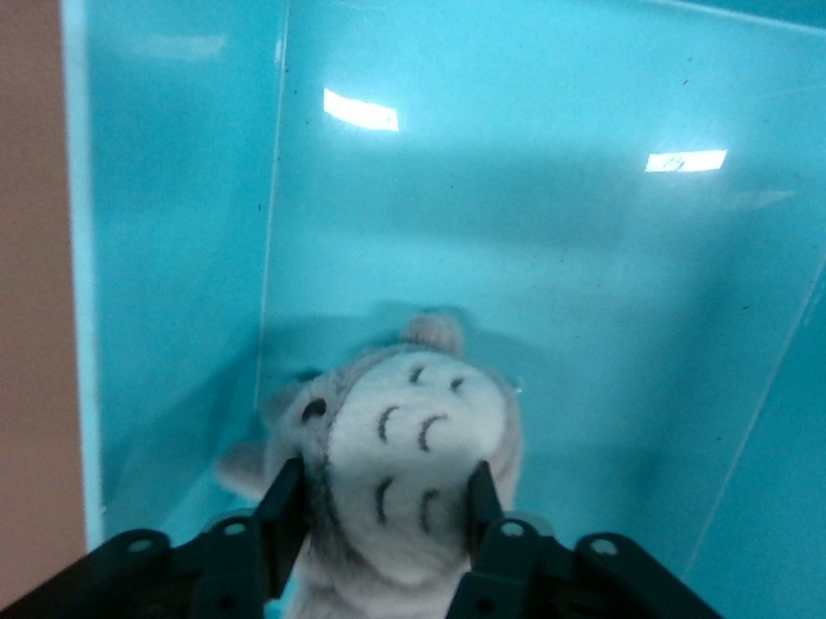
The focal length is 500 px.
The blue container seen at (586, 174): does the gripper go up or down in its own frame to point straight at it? up
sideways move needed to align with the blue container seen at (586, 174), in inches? 2.9 in right
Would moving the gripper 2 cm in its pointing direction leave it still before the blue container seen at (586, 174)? yes
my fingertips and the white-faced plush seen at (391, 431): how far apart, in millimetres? about 31 mm
